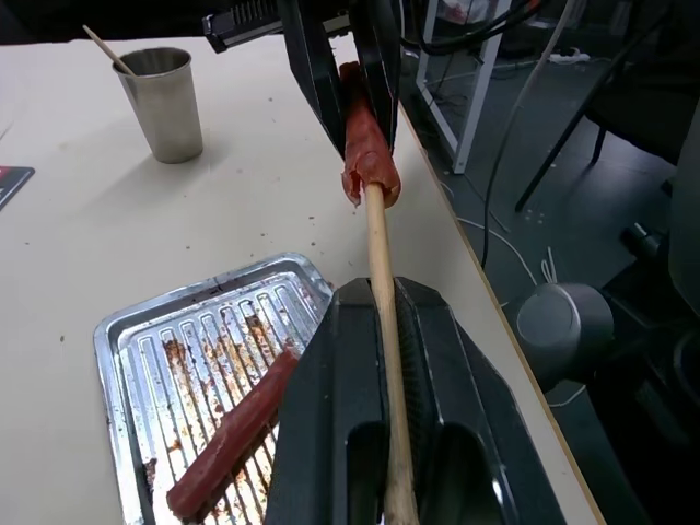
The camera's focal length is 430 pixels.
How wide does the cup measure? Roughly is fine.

0.05m wide.

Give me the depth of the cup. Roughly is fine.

Its depth is about 0.36m.

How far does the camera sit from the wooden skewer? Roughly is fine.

Its depth is about 0.09m.

